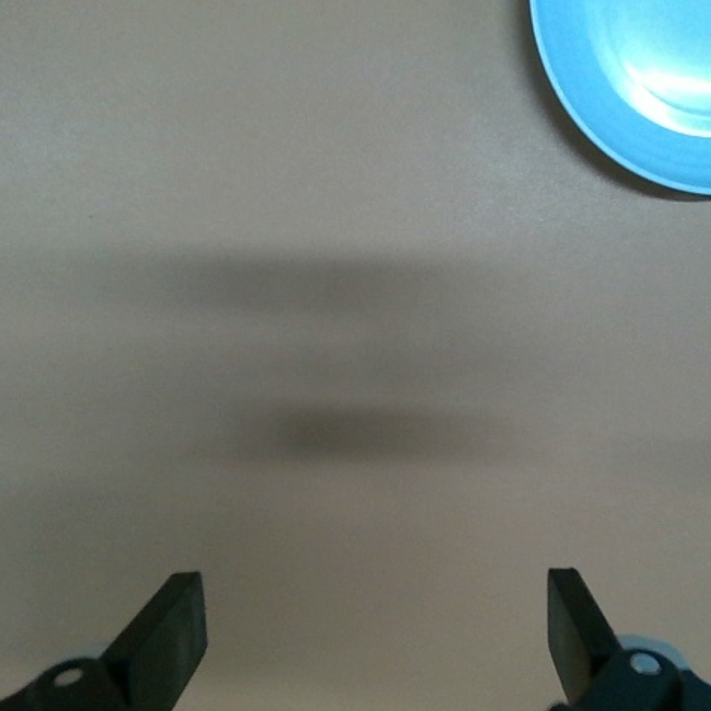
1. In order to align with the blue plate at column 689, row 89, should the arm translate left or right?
Right for the blue plate at column 689, row 89.
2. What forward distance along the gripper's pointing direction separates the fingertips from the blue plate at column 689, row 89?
Close to 141 millimetres.
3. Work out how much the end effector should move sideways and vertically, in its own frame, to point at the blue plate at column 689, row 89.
You'd move 147 millimetres to the right and 180 millimetres up.
